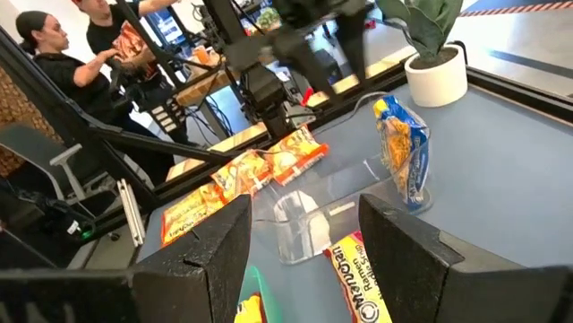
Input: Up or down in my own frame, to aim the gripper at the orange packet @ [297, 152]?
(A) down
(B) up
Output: (A)
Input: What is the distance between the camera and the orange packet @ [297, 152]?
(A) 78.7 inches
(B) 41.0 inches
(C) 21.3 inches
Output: (C)
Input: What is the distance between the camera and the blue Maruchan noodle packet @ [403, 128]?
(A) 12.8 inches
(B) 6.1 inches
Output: (A)
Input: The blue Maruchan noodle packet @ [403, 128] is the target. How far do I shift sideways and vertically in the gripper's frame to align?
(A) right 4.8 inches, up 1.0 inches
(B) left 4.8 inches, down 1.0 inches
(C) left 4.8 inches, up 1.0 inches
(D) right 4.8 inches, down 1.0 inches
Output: (D)
